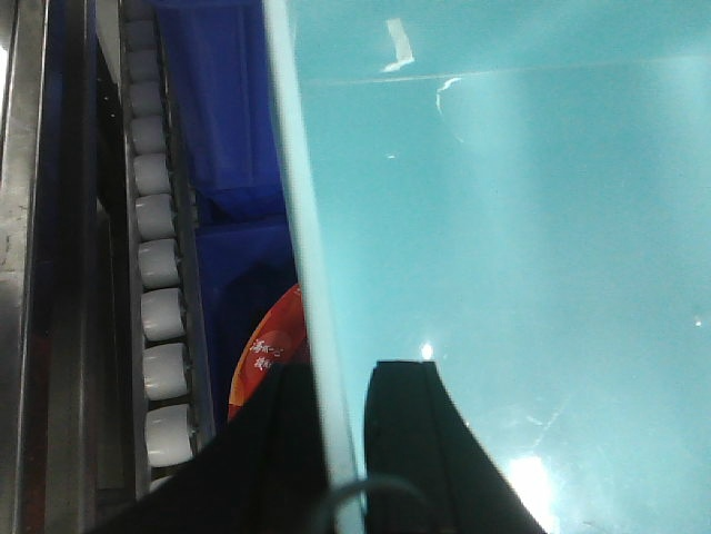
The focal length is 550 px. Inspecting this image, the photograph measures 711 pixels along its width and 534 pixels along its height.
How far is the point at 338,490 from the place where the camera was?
8.2 cm

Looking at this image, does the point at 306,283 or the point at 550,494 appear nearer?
the point at 306,283

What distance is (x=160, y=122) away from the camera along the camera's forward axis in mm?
439

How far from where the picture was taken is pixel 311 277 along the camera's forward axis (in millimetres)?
112

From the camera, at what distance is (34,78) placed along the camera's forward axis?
1.302ft

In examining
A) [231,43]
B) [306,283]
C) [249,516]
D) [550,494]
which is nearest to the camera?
[249,516]

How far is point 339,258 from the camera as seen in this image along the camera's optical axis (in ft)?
0.694

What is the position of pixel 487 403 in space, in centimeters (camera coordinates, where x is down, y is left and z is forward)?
(5.8, -5.2, 19.7)

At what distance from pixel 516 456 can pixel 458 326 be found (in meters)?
0.048

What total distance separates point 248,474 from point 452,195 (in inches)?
6.21

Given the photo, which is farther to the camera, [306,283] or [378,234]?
[378,234]

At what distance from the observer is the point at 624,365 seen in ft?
0.672

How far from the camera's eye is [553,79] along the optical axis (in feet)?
0.756

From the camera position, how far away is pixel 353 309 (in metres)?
0.206

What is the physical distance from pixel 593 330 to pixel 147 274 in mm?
282

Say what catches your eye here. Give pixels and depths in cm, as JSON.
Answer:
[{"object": "bin", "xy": [511, 246], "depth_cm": 21.1}]

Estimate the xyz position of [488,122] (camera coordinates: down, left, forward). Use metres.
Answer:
(-0.048, -0.059, 0.222)
